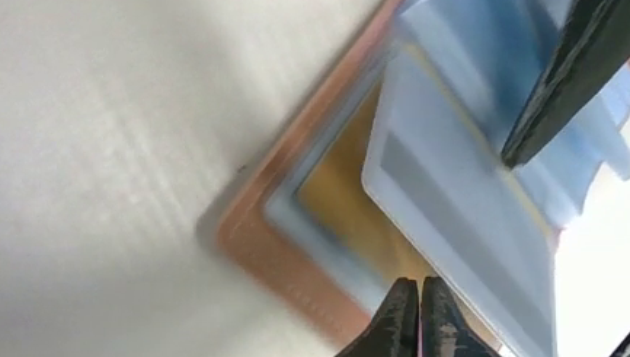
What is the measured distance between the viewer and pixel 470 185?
6.51 inches

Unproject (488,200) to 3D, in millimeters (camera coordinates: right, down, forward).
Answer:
(48, 6, 169)

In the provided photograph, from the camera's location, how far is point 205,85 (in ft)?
0.485

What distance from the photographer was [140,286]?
0.141 m

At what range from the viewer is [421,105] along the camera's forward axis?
0.528ft

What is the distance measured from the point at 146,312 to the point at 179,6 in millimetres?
66

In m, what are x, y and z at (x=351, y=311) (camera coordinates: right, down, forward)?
(0.010, 0.034, 0.162)

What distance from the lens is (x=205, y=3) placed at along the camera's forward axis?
0.484 ft

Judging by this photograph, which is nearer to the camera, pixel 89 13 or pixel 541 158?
pixel 89 13

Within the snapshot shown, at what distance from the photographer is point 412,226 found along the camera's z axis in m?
0.139

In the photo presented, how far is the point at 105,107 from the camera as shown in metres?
0.137

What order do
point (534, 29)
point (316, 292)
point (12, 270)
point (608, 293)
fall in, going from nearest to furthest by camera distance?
1. point (12, 270)
2. point (316, 292)
3. point (534, 29)
4. point (608, 293)

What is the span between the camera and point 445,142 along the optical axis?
0.164m

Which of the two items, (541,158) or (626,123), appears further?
(626,123)

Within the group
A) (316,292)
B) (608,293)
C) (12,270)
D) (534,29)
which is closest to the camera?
(12,270)

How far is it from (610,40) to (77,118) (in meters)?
0.131

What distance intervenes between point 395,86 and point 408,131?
0.012 metres

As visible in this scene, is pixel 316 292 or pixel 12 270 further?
pixel 316 292

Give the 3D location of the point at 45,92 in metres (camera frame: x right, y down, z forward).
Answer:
(-0.050, -0.016, 0.131)

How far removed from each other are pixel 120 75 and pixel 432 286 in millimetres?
77

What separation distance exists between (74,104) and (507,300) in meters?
0.109

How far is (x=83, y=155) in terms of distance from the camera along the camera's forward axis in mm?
135
